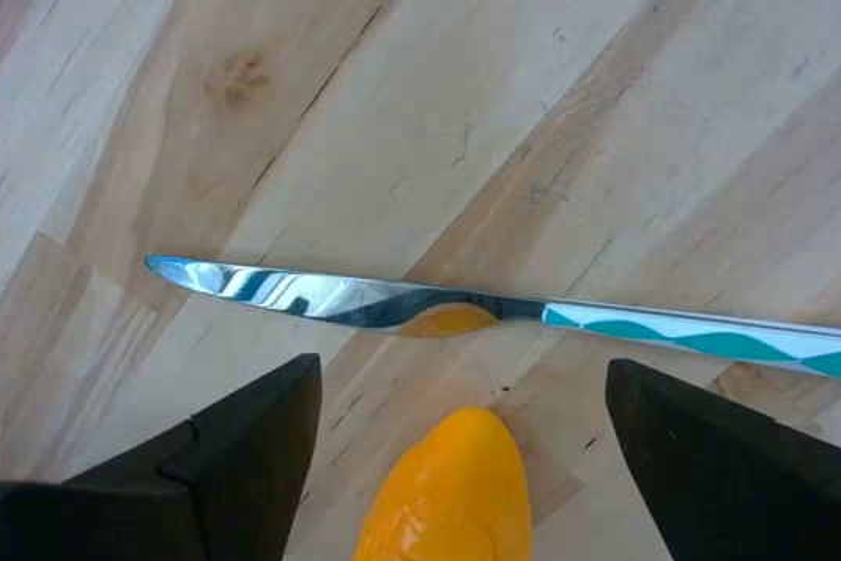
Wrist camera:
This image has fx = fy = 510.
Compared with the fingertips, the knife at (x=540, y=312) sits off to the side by 2.4 centimetres to the right.
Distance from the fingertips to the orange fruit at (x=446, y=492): 3.5 centimetres.
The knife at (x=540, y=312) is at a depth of 14.4 centimetres.
